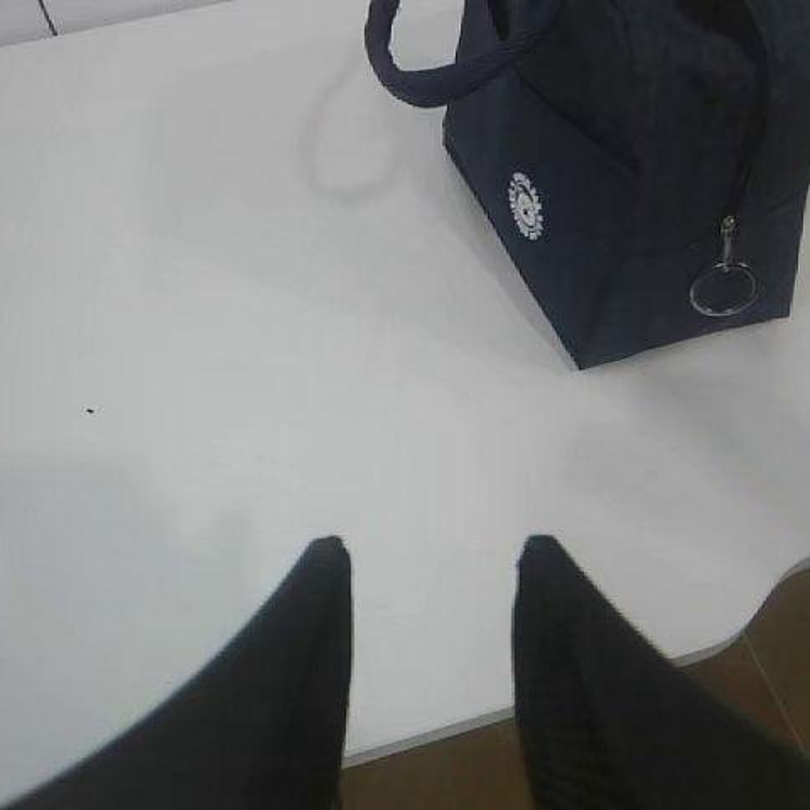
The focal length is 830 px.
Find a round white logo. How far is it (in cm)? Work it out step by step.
Location: (525, 203)
Opposite edges: (519, 172), (532, 240)
Span in pixels = √((532 - 519)² + (240 - 172)²) = 69 px
True span ≈ 3.5 cm
Distance from the camera = focal length · true span / span in pixels = 830 · 3.5 / 69 = 42.1 cm
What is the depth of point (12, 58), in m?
0.649
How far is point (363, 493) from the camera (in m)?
0.399
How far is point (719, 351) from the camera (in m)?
0.441
